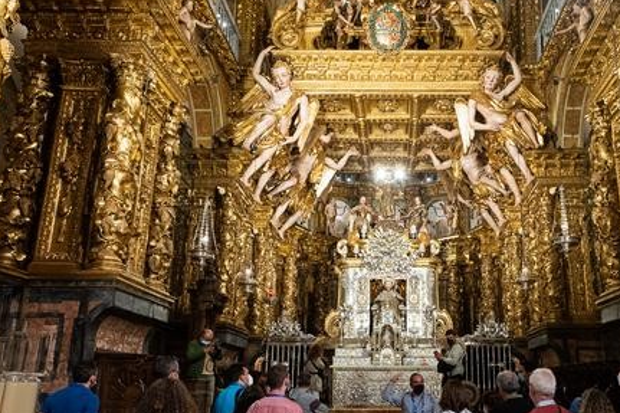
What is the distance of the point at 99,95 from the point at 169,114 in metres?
1.19

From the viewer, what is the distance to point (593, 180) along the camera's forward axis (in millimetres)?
7534

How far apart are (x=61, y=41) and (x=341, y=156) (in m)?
9.41

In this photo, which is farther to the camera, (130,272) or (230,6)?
(230,6)

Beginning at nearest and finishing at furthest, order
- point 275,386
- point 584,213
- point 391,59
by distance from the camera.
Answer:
point 275,386 < point 584,213 < point 391,59

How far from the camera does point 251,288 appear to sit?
11340mm

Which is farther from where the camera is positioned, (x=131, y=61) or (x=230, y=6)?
(x=230, y=6)

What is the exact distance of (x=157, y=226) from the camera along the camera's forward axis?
317 inches

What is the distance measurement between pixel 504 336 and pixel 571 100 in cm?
519

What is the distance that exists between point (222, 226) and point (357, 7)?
621cm

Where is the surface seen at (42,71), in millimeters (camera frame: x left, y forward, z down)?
(3461, 7699, -1747)

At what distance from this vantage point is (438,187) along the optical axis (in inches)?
793

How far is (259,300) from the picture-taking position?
13327 mm

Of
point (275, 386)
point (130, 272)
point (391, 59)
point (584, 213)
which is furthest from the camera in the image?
point (391, 59)

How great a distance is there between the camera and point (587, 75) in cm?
795

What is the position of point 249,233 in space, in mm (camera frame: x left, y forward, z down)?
(1371, 12847, 674)

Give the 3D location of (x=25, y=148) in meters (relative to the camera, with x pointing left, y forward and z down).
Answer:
(3.52, 7.30, -0.69)

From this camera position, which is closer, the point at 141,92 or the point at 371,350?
the point at 141,92

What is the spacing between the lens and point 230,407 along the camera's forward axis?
17.2 ft

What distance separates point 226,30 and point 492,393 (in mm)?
9692

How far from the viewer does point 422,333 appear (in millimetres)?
15335

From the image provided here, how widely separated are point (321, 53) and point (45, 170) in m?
6.65

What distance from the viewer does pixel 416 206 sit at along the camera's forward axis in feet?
60.9
